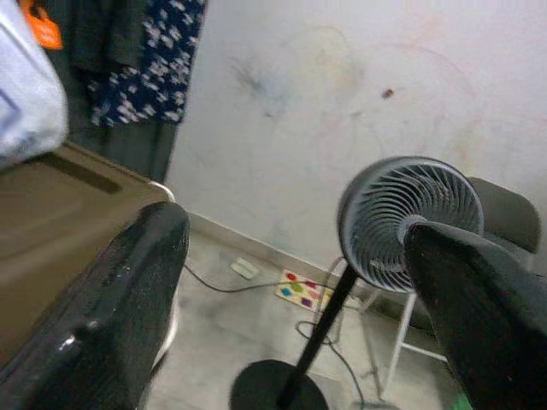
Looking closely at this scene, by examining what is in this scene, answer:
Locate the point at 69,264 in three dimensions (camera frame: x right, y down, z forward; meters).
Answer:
(-0.155, 0.046, 0.259)

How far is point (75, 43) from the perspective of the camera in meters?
0.792

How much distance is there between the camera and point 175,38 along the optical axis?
1.078m

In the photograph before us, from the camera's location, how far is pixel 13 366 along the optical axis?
0.050 m

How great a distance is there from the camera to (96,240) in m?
0.285

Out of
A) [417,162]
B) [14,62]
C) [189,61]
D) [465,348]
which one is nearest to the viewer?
[465,348]

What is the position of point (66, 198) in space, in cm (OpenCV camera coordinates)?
(-20.0, -0.4, 32.9)

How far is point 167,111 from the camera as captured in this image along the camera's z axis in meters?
1.180

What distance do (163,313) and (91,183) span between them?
33.2 cm

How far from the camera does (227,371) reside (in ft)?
3.452

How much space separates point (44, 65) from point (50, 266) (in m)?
0.225

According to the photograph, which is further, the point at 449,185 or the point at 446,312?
the point at 449,185

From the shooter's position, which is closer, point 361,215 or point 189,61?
point 361,215

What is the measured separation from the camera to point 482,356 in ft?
0.219

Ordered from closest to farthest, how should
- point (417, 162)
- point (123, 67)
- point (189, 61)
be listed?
point (417, 162) → point (123, 67) → point (189, 61)

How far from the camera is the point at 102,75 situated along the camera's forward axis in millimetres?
881

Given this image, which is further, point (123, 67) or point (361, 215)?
point (123, 67)

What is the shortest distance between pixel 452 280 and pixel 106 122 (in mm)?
1016

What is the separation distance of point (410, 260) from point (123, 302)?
7.6 centimetres

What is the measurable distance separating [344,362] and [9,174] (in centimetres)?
118.9

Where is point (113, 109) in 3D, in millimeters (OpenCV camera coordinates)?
(-438, -252, 931)

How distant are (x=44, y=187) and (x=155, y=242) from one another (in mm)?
331

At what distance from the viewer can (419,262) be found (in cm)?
9.3
